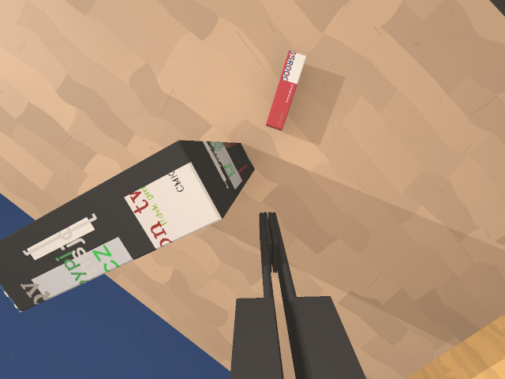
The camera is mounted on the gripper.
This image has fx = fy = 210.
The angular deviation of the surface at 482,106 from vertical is 90 deg.
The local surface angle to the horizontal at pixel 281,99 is 0 deg.
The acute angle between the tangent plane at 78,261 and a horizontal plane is 0 deg.
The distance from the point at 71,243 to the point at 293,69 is 20.6 cm.
